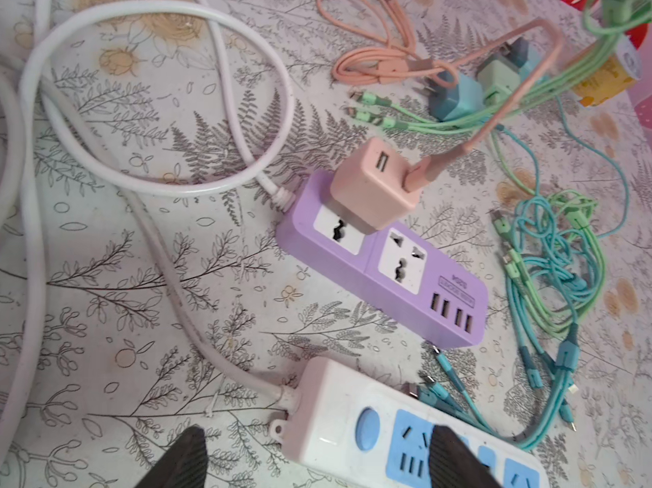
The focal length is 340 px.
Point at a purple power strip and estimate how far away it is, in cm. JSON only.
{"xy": [444, 312], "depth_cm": 23.8}
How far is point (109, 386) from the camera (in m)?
0.17
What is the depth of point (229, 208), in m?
0.22
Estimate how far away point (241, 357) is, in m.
0.20
